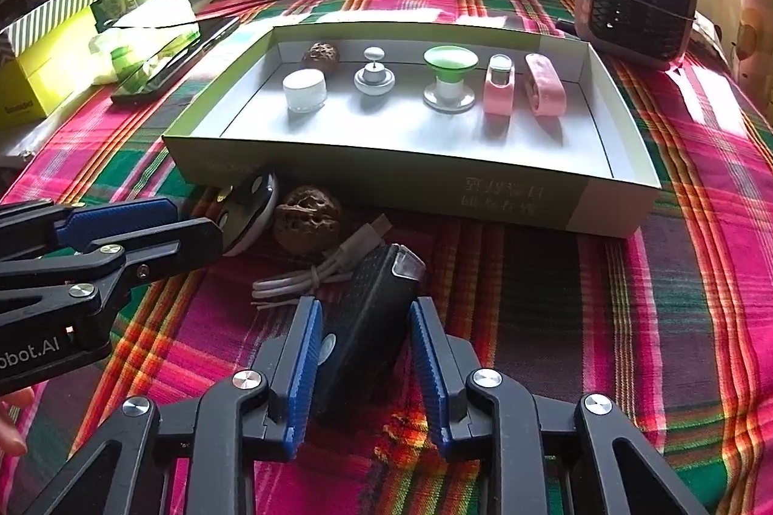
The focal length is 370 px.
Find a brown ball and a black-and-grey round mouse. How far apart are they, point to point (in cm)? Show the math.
Brown ball: pixel (308, 214), depth: about 14.5 cm
Black-and-grey round mouse: pixel (248, 203), depth: about 15.7 cm
Gap across the image: about 2.9 cm
Depth gap = 15.7 - 14.5 = 1.2 cm
Distance = sqrt(gap across the image^2 + depth gap^2) = sqrt(2.9^2 + 1.2^2) = 3.1 cm
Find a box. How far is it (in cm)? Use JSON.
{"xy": [453, 165], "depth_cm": 14.3}
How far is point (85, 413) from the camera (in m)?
0.117
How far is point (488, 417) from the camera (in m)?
0.071
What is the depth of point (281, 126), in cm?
22.7
